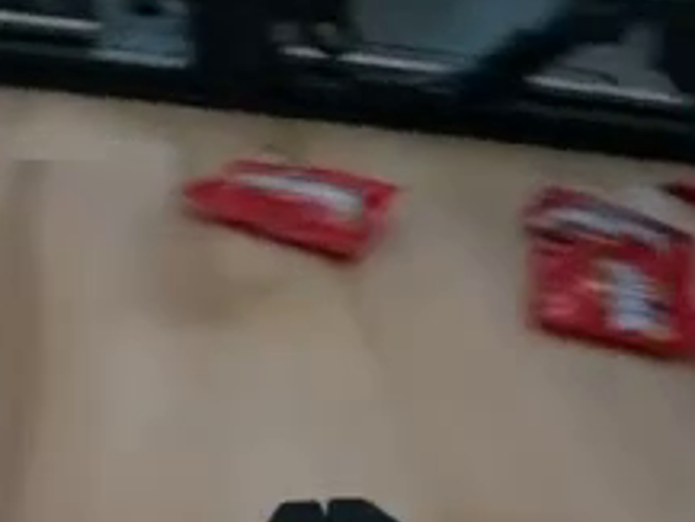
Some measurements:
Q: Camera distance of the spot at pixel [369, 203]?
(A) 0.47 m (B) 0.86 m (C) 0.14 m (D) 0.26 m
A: A
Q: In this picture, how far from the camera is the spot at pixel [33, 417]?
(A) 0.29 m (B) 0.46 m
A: A
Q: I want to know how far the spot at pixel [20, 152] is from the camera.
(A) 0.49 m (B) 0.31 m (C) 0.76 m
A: A
